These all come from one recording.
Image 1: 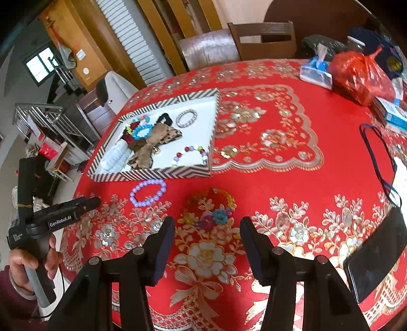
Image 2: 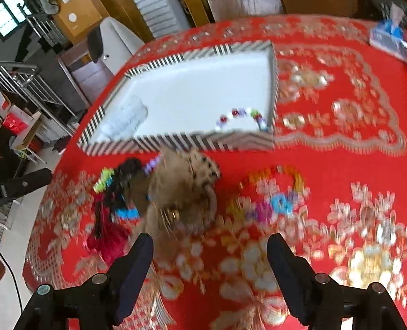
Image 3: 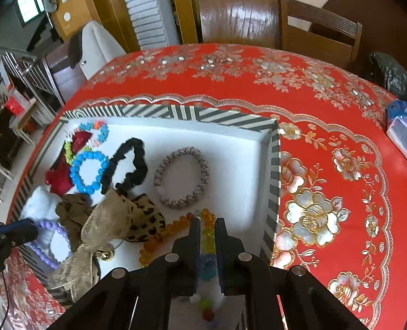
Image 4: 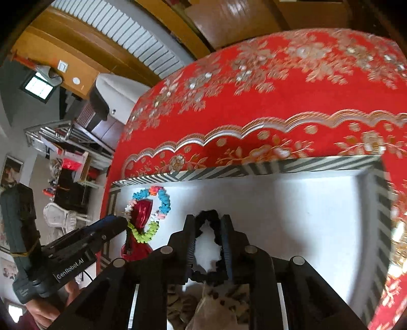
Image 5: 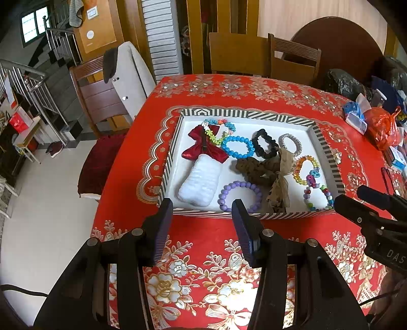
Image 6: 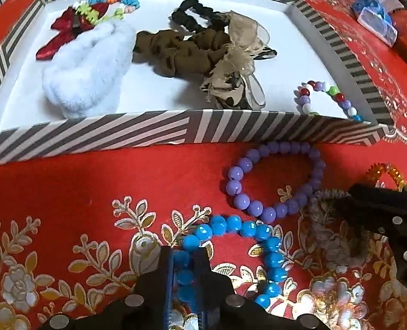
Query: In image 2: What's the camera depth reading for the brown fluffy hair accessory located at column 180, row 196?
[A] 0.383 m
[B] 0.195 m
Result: [B] 0.195 m
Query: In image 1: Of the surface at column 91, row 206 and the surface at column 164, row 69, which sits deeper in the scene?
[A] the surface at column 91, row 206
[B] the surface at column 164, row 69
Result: [B] the surface at column 164, row 69
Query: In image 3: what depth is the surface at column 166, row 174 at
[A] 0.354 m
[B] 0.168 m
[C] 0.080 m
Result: [B] 0.168 m
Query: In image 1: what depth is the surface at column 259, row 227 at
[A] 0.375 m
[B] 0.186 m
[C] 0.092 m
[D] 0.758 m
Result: [B] 0.186 m
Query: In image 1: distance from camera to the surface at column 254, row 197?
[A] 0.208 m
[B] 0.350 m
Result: [A] 0.208 m
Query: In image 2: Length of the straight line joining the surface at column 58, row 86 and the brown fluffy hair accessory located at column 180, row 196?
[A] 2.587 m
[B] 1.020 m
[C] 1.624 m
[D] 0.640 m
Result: [A] 2.587 m
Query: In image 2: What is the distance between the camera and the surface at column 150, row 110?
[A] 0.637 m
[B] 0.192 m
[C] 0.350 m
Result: [C] 0.350 m
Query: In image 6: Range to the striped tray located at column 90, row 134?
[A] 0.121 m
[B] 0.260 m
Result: [A] 0.121 m
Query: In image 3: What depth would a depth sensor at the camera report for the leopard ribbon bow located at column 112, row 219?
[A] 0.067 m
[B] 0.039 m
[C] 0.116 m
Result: [C] 0.116 m
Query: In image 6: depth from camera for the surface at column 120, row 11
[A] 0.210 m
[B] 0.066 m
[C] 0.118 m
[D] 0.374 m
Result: [A] 0.210 m
